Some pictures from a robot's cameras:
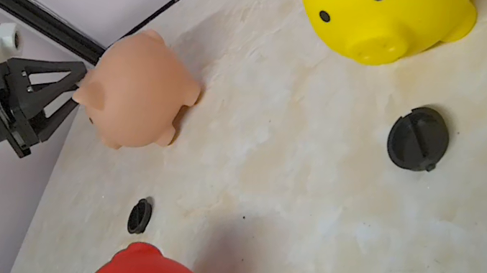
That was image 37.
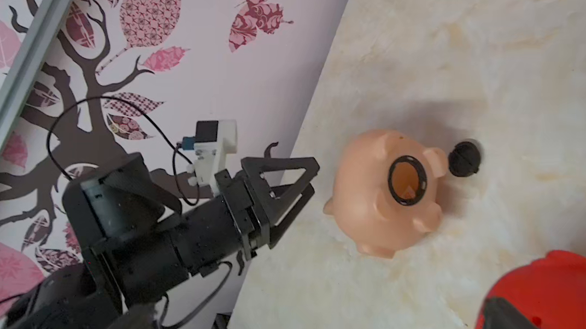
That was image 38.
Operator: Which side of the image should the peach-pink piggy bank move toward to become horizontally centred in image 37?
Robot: Right
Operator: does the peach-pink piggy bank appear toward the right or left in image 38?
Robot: Right
